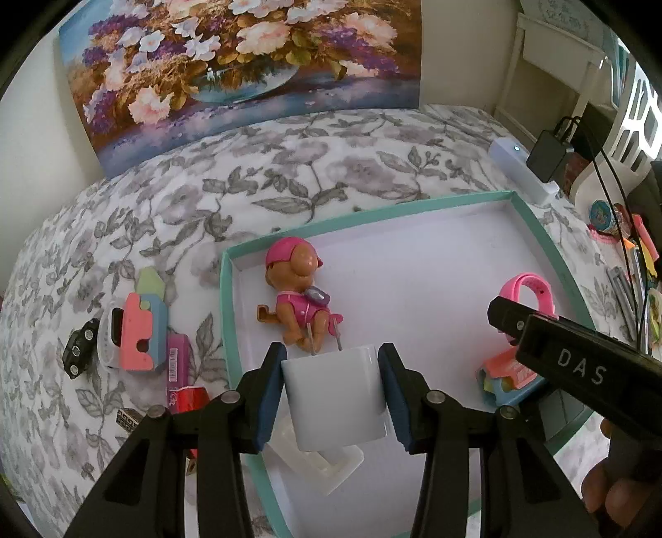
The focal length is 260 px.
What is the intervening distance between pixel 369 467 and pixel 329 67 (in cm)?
46.0

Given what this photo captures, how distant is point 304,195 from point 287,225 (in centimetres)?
4.0

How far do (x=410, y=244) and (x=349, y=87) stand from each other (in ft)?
0.95

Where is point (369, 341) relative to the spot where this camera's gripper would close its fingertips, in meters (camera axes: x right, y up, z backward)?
(0.028, -0.005, -0.040)

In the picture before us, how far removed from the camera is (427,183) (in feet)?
0.81

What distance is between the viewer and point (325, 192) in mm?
241

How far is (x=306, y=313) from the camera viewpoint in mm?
158

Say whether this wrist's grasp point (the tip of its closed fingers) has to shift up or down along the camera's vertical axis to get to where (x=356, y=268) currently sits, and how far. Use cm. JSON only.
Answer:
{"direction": "up", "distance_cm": 4.7}

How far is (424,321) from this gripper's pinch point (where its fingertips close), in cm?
8.3

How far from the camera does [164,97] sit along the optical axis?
0.813 ft

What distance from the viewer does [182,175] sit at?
0.28 meters

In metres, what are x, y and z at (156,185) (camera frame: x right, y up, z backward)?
(-0.243, 0.138, -0.277)

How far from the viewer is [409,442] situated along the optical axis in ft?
0.20

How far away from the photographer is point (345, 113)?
0.33 meters

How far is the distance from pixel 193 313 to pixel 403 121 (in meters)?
0.37

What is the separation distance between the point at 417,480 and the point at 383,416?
9.5cm

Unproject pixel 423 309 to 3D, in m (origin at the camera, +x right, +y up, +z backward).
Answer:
(0.069, -0.019, -0.180)

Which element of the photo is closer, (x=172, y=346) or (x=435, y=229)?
(x=172, y=346)

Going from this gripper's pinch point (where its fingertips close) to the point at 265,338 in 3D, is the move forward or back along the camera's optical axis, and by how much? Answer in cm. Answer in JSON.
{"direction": "forward", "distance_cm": 4.4}

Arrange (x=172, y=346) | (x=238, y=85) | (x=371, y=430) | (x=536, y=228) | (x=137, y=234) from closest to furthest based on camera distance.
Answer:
(x=371, y=430) → (x=172, y=346) → (x=536, y=228) → (x=137, y=234) → (x=238, y=85)

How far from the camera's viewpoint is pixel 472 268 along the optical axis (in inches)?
7.62

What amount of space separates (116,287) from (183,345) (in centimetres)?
13.2

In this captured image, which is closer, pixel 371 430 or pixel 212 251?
pixel 371 430

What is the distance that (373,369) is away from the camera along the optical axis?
0.311ft

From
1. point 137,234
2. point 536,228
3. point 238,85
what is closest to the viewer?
point 536,228

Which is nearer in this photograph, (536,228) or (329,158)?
(536,228)

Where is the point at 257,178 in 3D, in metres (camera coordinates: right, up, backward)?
(-0.080, 0.117, -0.258)
